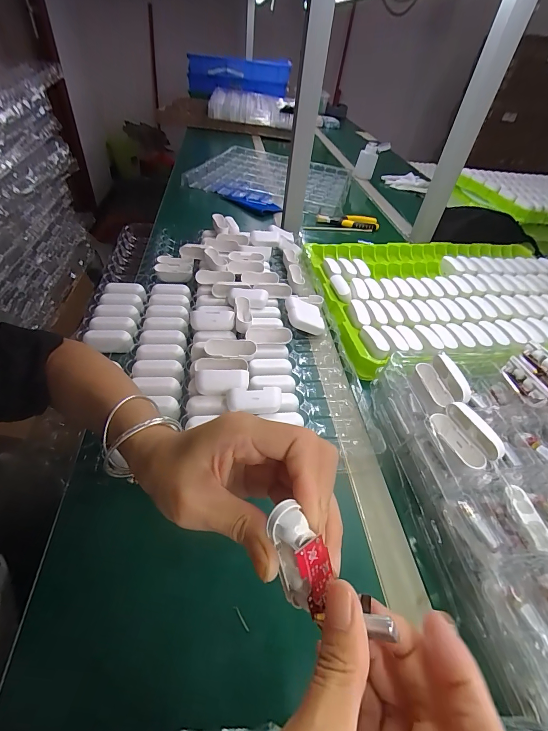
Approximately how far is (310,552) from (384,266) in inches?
26.79

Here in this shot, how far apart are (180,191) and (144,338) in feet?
2.28

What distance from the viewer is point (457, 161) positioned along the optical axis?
691 mm

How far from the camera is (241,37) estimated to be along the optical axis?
2.02 m

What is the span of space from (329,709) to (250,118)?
6.019 ft

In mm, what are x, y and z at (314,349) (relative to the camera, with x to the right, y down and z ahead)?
(64, -24, 518)

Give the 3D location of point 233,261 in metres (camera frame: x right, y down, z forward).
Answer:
(-0.074, -0.186, 0.597)

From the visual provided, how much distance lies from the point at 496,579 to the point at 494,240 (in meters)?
0.80

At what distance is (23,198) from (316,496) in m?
1.04

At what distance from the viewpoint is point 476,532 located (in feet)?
1.00

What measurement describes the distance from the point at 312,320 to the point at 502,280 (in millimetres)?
430

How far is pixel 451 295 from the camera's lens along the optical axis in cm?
61.7

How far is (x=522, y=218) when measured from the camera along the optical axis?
93.1 cm

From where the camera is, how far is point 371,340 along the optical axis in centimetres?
51.4

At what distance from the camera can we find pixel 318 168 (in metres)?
1.18

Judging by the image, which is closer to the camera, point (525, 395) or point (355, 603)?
point (355, 603)

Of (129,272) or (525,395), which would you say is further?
(129,272)

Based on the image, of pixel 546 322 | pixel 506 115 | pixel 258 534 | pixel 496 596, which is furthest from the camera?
pixel 506 115

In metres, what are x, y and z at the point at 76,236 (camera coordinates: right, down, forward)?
(-0.689, -0.450, 1.156)

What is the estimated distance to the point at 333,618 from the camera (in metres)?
0.14

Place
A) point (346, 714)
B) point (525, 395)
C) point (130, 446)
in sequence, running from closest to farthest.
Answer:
point (346, 714) < point (130, 446) < point (525, 395)

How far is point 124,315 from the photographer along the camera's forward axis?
0.51 meters

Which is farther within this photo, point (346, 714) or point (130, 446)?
point (130, 446)
